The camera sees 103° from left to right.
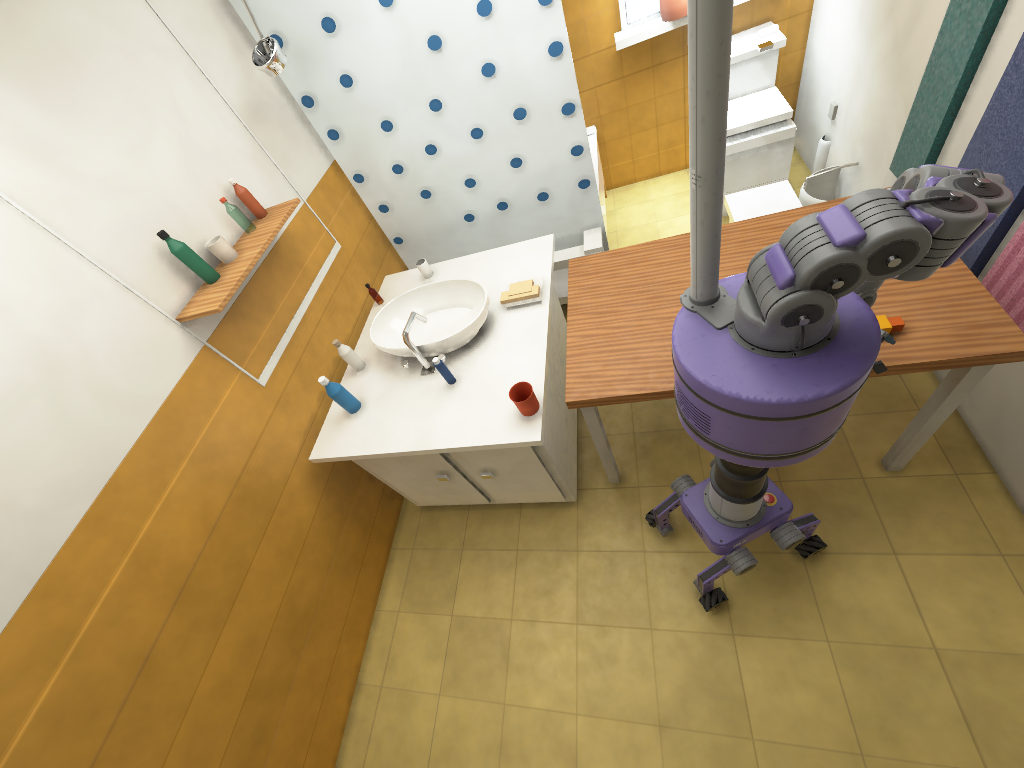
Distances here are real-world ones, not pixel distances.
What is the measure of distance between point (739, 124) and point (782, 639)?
270.1cm

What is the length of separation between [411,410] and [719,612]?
1460 millimetres

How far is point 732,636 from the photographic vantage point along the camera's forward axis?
1551 millimetres

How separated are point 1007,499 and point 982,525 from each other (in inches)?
5.72

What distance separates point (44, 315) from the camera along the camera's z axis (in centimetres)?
107.4

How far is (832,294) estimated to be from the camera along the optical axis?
0.653m

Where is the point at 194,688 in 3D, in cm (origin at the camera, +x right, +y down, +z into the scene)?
(-100.0, 95.9, 129.1)

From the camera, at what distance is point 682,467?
1981mm

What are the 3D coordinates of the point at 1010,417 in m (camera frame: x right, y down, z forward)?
(1.792, 0.120, 1.473)

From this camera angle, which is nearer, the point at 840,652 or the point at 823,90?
the point at 840,652

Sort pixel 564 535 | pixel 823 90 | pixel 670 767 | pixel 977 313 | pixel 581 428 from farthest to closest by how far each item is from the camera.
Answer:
1. pixel 823 90
2. pixel 581 428
3. pixel 564 535
4. pixel 670 767
5. pixel 977 313

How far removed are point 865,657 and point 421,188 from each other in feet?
9.080

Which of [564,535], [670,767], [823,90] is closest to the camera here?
[670,767]

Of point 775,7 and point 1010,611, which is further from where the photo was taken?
point 775,7

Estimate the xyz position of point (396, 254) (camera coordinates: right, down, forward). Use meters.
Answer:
(-0.754, -0.846, 2.677)

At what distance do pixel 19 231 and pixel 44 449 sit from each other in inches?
22.13

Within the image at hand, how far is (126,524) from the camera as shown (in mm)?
1181

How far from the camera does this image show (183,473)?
4.386 feet

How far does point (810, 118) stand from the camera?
276.1 centimetres

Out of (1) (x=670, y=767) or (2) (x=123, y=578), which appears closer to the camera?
(2) (x=123, y=578)

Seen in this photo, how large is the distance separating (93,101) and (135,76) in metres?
0.201

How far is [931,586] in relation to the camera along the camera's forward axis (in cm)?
144.6

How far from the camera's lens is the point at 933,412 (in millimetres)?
1349
